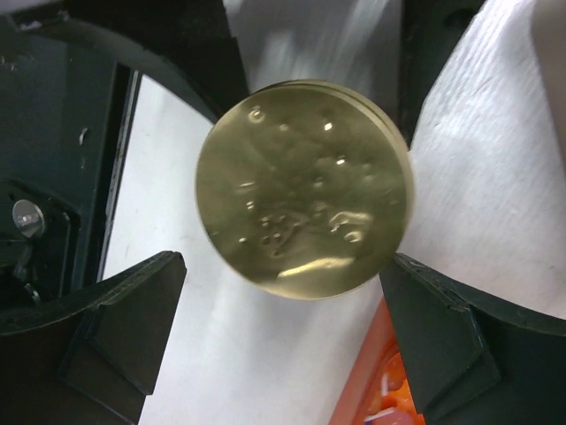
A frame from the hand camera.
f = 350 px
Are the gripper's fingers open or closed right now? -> Partly open
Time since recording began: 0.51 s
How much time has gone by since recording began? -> 0.51 s have gone by since recording began.
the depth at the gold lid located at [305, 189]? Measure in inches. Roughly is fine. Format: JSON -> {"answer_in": 5}
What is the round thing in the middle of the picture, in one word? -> Lid
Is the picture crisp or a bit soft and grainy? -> A bit soft and grainy
